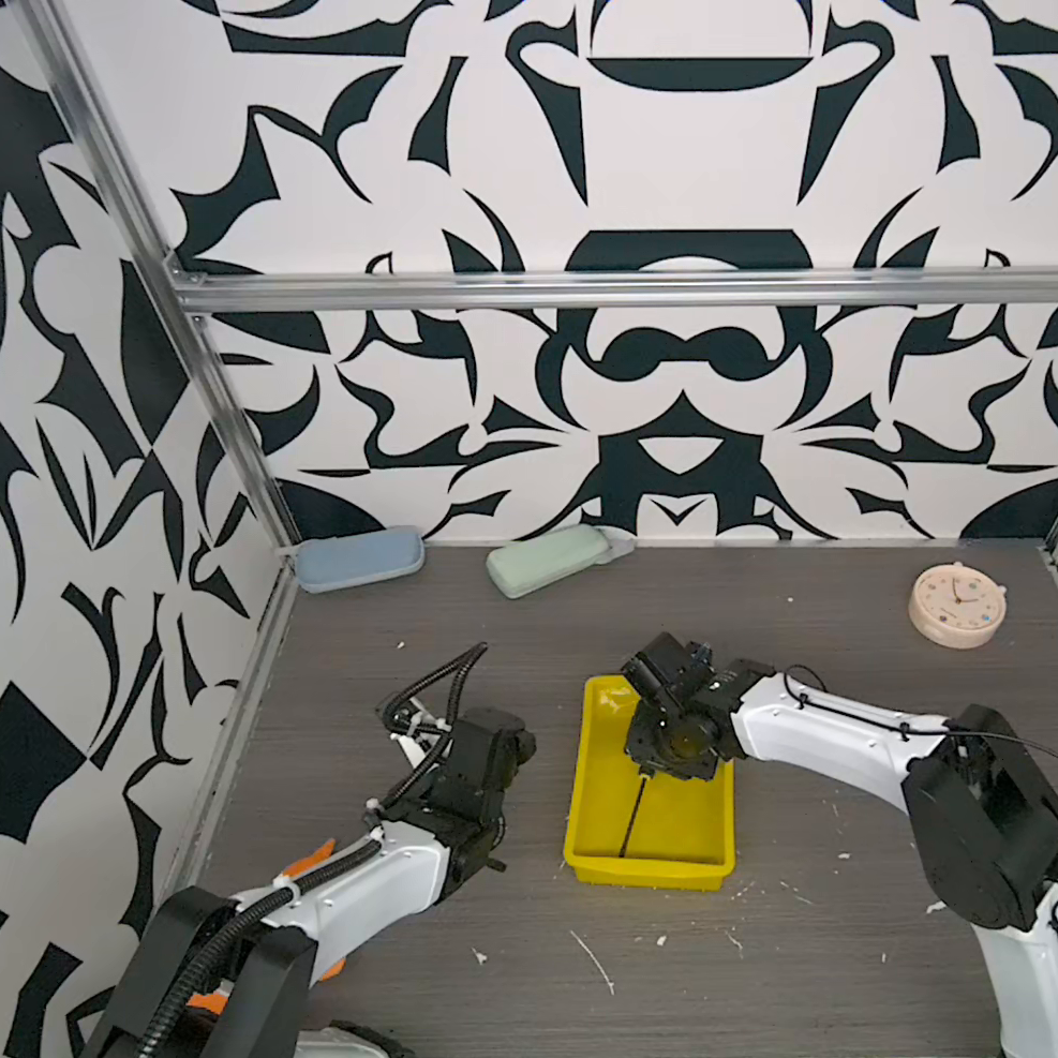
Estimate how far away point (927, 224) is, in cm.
91.4
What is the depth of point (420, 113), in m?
0.83
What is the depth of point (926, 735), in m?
0.57
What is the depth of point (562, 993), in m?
0.84
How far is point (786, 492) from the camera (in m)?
1.22
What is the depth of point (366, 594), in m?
1.19
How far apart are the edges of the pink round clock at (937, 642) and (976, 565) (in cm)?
14.0
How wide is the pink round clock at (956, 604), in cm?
13.0
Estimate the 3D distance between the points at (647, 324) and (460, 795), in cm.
62.6
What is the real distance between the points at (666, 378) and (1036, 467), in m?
0.56
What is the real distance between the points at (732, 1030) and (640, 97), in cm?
93.5
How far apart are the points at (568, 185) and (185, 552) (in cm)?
63.6
